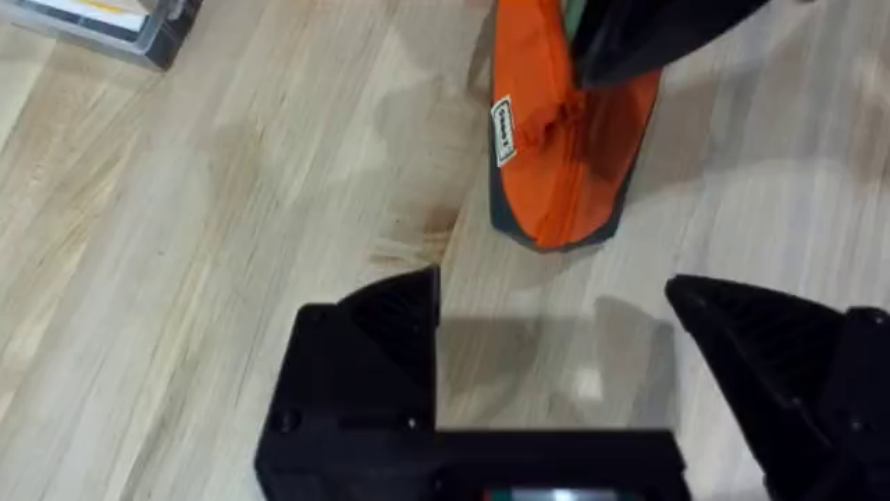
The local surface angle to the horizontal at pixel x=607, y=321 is 0°.
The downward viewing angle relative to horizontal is 77°.
